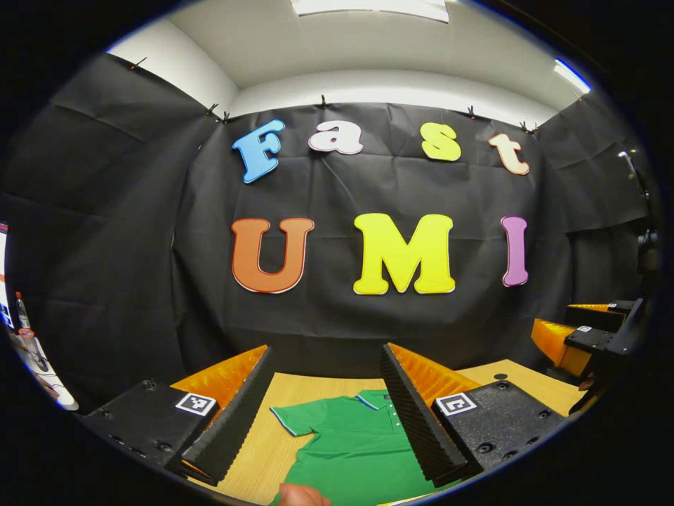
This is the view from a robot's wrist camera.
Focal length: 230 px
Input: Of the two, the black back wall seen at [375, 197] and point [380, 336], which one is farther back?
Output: the black back wall seen at [375, 197]
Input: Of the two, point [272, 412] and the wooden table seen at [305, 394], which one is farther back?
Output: the wooden table seen at [305, 394]
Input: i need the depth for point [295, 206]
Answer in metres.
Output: 0.775 m
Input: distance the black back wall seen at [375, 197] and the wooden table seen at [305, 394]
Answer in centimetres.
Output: 74.0 cm
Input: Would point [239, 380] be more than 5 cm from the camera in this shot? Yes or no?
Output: yes
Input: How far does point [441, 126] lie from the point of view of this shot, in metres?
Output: 0.806 m
